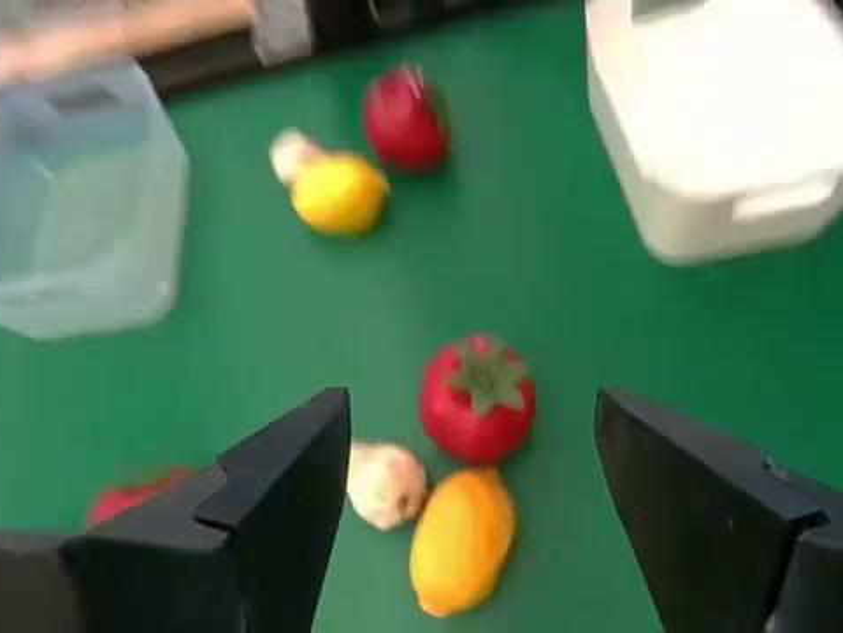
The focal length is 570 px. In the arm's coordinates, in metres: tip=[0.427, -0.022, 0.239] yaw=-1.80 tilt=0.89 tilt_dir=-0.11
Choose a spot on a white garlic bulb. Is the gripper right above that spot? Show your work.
White garlic bulb: at (385, 486)
Going straight down, the gripper lands at: (510, 576)
Error right in the image: about -0.062 m
Error up in the image: about 0.042 m
Image right, in the arm's axes = (cos(yaw), sin(yaw)) = (cos(-1.80), sin(-1.80)) = (-0.227, -0.974)
Image up, in the arm's axes = (-sin(yaw), cos(yaw)) = (0.974, -0.227)
Move = error right * image right + error up * image up = -0.062 * (-0.227, -0.974) + 0.042 * (0.974, -0.227) = (0.055, 0.051) m
New position = tip + move = (0.427, -0.022) + (0.055, 0.051) = (0.482, 0.029) m
Distance to move = sqrt(0.055^2 + 0.051^2) = 0.075 m
Lined up (within 0.02 m)? 0.075 >= 0.02, so no
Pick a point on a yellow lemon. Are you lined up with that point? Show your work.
Yellow lemon: at (468, 521)
Going straight down, the gripper lands at: (510, 576)
Error right in the image: about -0.018 m
Error up in the image: about 0.020 m
Image right, in the arm's axes = (cos(yaw), sin(yaw)) = (cos(-1.80), sin(-1.80)) = (-0.227, -0.974)
Image up, in the arm's axes = (-sin(yaw), cos(yaw)) = (0.974, -0.227)
Move = error right * image right + error up * image up = -0.018 * (-0.227, -0.974) + 0.020 * (0.974, -0.227) = (0.024, 0.013) m
New position = tip + move = (0.427, -0.022) + (0.024, 0.013) = (0.451, -0.009) m
Distance to move = sqrt(0.024^2 + 0.013^2) = 0.027 m
Lined up (within 0.02 m)? 0.027 >= 0.02, so no
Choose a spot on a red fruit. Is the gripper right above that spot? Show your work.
Red fruit: at (480, 389)
Going straight down, the gripper lands at: (510, 576)
Error right in the image: about -0.008 m
Error up in the image: about 0.083 m
Image right, in the arm's axes = (cos(yaw), sin(yaw)) = (cos(-1.80), sin(-1.80)) = (-0.227, -0.974)
Image up, in the arm's axes = (-sin(yaw), cos(yaw)) = (0.974, -0.227)
Move = error right * image right + error up * image up = -0.008 * (-0.227, -0.974) + 0.083 * (0.974, -0.227) = (0.083, -0.011) m
New position = tip + move = (0.427, -0.022) + (0.083, -0.011) = (0.510, -0.033) m
Distance to move = sqrt(0.083^2 + (-0.011)^2) = 0.084 m
Lined up (within 0.02 m)? 0.084 >= 0.02, so no
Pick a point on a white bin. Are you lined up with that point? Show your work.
White bin: at (752, 113)
Going straight down, the gripper lands at: (510, 576)
Error right in the image: about 0.161 m
Error up in the image: about 0.236 m
Image right, in the arm's axes = (cos(yaw), sin(yaw)) = (cos(-1.80), sin(-1.80)) = (-0.227, -0.974)
Image up, in the arm's axes = (-sin(yaw), cos(yaw)) = (0.974, -0.227)
Move = error right * image right + error up * image up = 0.161 * (-0.227, -0.974) + 0.236 * (0.974, -0.227) = (0.193, -0.210) m
New position = tip + move = (0.427, -0.022) + (0.193, -0.210) = (0.620, -0.232) m
Distance to move = sqrt(0.193^2 + (-0.210)^2) = 0.285 m
Lined up (within 0.02 m)? 0.285 >= 0.02, so no
